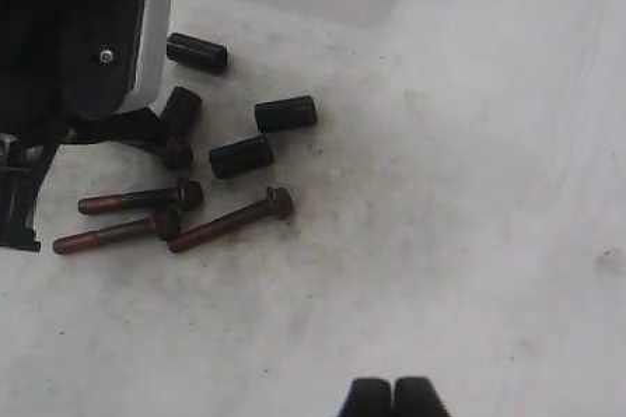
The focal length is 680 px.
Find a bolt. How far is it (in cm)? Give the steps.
Location: (276, 205)
Opposite edges: (177, 236), (290, 198)
Size in pixels = √((290 − 177)² + (236 − 198)²) = 119 px
True size ≈ 6.9 cm
Distance = focal length × true size / size in pixels = 680 × 6.9 / 119 = 39.4 cm
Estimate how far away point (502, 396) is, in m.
0.349
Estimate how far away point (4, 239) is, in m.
0.289
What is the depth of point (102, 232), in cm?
39.6
